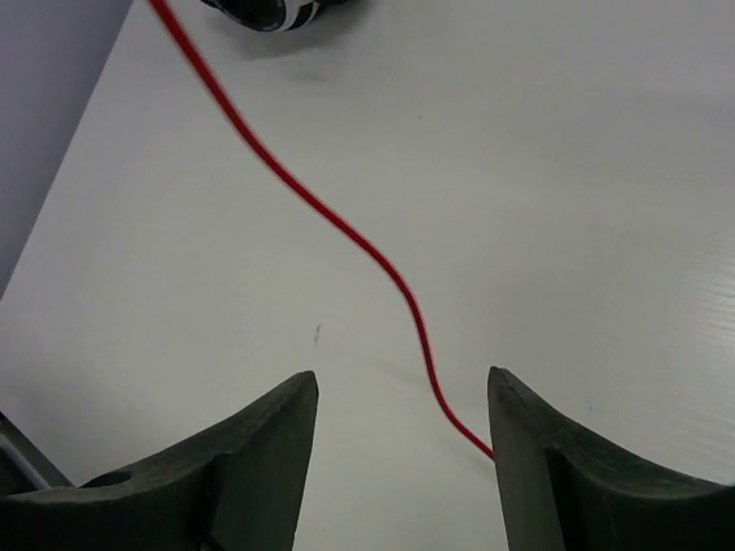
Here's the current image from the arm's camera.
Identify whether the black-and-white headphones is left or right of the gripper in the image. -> Left
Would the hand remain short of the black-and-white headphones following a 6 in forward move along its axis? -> Yes
